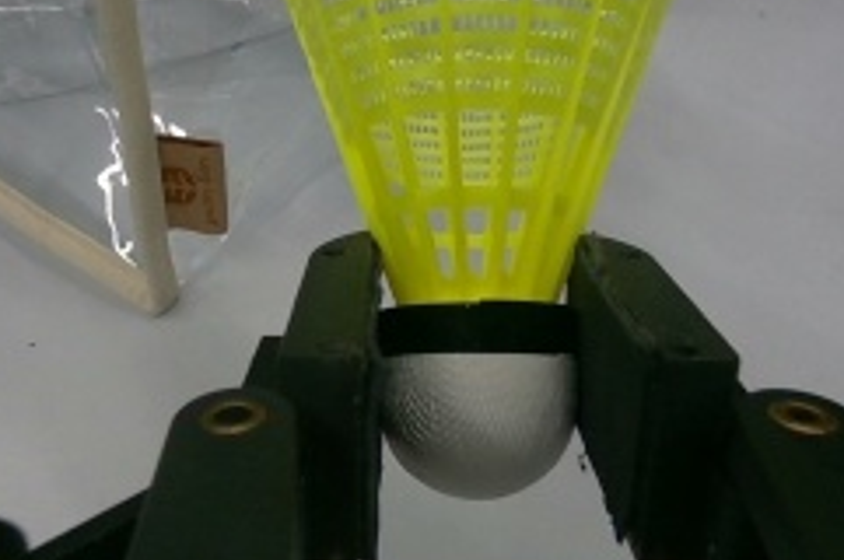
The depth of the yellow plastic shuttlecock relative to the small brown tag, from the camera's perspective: closer.
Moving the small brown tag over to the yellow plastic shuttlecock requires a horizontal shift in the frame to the right.
